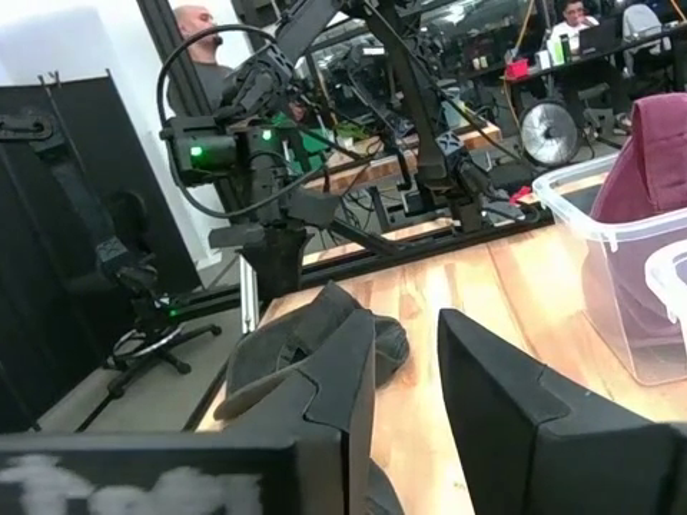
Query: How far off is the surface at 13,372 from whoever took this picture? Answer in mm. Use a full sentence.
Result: The surface at 13,372 lies at roughly 2493 millimetres from the camera.
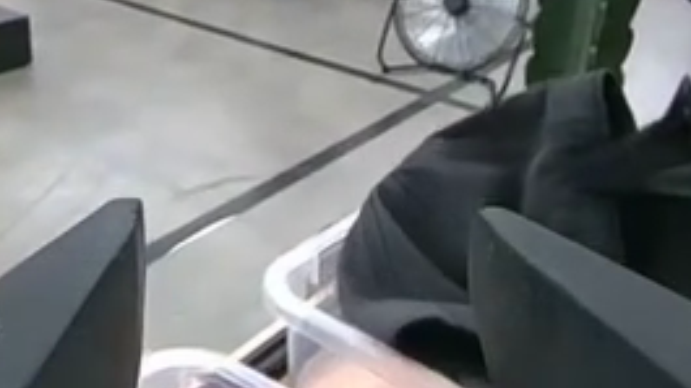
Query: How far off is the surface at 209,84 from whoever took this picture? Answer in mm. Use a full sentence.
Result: The surface at 209,84 lies at roughly 3407 millimetres from the camera.
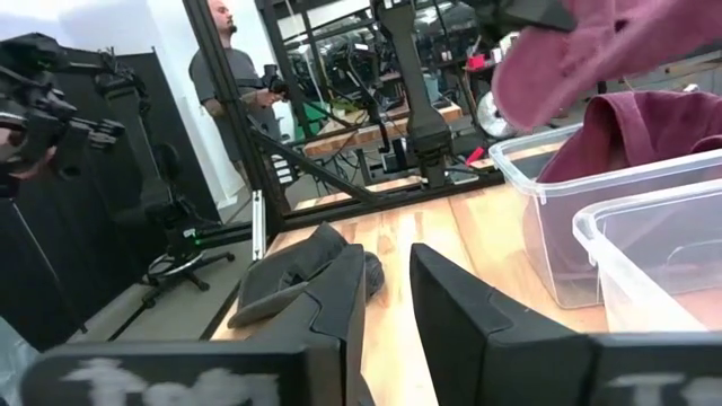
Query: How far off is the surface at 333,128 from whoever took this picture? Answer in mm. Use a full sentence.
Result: The surface at 333,128 lies at roughly 2078 millimetres from the camera.
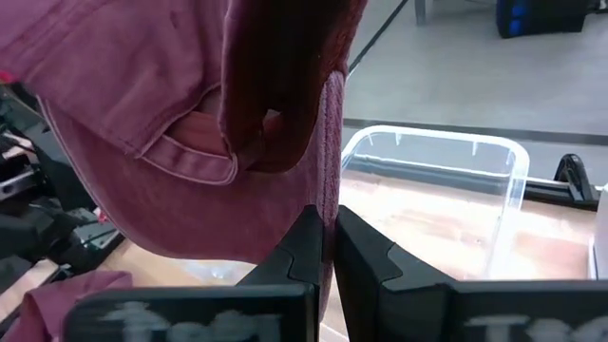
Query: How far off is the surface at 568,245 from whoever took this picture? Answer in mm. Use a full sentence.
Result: The surface at 568,245 lies at roughly 366 millimetres from the camera.
